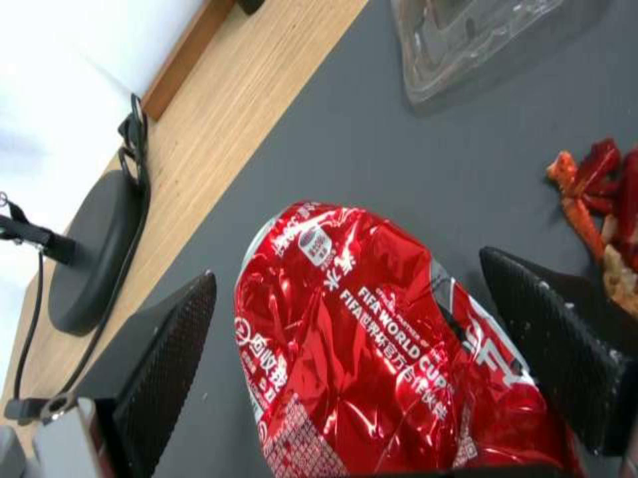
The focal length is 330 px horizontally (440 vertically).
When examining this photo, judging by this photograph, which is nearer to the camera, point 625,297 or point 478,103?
point 625,297

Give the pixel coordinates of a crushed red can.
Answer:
[372,359]

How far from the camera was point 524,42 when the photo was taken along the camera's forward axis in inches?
6.18

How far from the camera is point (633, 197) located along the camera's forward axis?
0.110 meters

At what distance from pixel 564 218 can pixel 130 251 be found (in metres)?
0.375

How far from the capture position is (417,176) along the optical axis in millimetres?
173

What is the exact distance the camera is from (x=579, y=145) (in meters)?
0.130

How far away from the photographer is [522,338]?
0.104 metres

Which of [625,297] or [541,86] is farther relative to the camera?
[541,86]

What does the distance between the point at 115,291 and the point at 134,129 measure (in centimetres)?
17.0

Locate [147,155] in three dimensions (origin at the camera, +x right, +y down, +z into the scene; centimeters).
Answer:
(-22.2, -8.3, 41.8)

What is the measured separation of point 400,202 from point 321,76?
0.393 ft

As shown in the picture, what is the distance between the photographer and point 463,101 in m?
0.167

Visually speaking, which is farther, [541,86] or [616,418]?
[541,86]

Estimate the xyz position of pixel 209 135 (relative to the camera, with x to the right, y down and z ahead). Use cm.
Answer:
(-11.5, -8.4, 34.0)

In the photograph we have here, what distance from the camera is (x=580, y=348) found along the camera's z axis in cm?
7.9

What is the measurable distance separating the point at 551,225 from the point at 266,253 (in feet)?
0.388

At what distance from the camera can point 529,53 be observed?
6.06 inches
